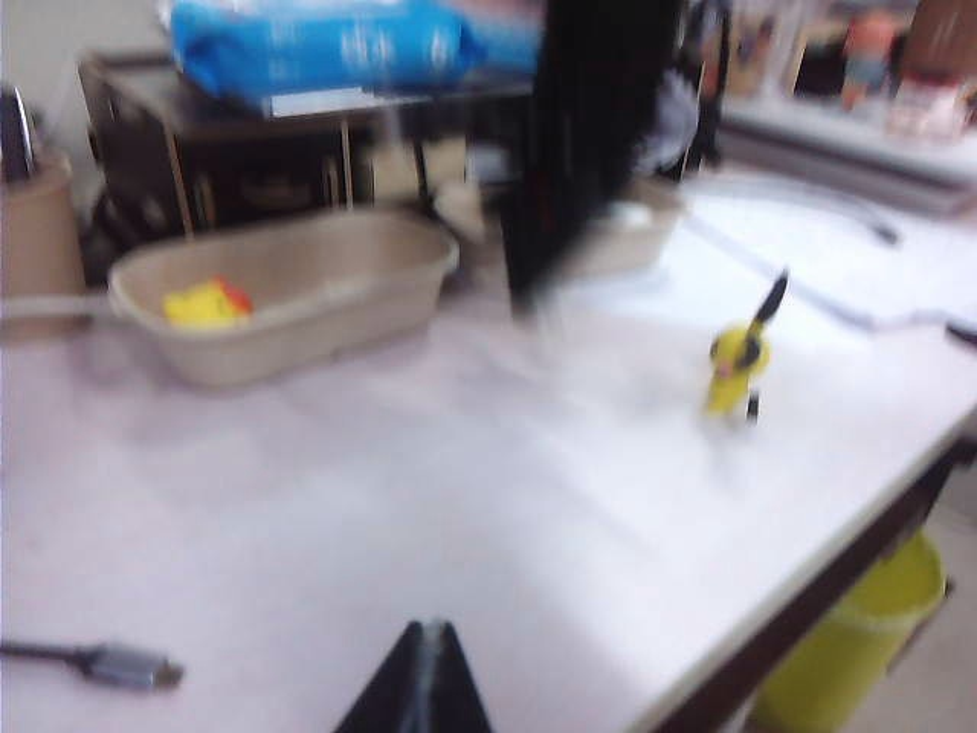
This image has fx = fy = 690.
- Along the approach direction, how far must the gripper still advance to reach the yellow duck doll? Roughly is fine. Don't use digits.
- two hundred sixty-eight millimetres
- Please report the left/right offset of the yellow duck doll from the gripper. Roughly is fine. Don't use digits.
- one hundred fifty millimetres left
